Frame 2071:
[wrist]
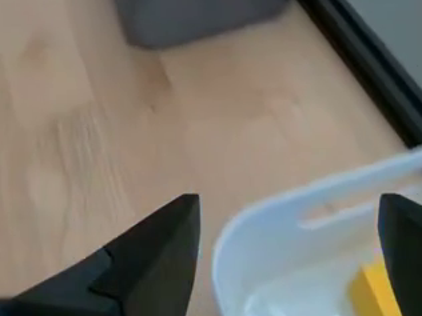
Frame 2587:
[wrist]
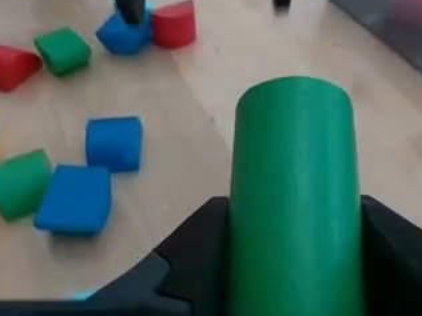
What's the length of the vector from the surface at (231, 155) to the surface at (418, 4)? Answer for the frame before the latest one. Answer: 165.3 cm
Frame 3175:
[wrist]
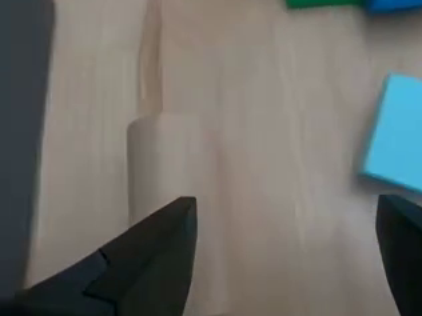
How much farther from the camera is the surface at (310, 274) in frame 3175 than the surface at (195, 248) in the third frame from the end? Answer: 4.2 cm
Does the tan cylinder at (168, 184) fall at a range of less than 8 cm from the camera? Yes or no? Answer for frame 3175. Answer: no
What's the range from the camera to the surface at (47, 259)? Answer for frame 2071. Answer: 22.2 cm
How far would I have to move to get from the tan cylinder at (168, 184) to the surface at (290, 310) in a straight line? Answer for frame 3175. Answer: 5.8 cm
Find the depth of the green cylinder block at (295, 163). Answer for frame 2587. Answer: 8.9 cm
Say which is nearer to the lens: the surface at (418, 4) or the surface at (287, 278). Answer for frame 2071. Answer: the surface at (287, 278)
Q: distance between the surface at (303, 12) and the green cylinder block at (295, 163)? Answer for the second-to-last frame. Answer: 34.7 cm
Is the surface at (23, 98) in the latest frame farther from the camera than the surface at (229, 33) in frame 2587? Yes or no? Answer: no
